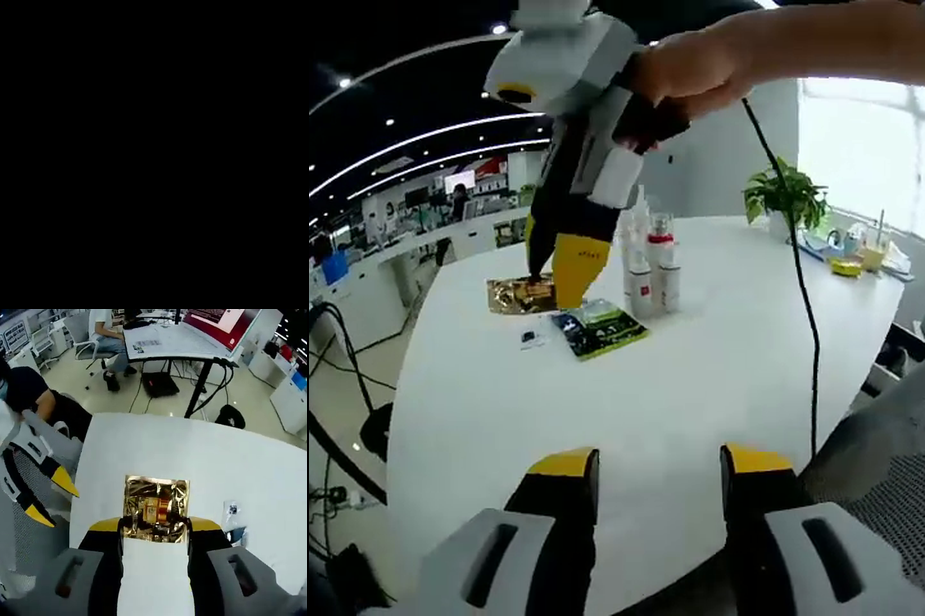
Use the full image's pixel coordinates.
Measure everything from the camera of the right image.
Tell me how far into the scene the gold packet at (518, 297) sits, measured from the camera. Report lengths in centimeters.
Its depth is about 19 cm.
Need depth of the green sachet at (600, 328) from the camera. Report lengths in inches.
17 in from the camera.
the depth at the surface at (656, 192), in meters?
That's 3.55 m.
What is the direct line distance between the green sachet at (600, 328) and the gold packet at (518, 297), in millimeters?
About 242 mm.
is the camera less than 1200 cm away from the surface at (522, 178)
Yes
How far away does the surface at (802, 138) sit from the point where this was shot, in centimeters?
The camera is 173 cm from the surface at (802, 138).
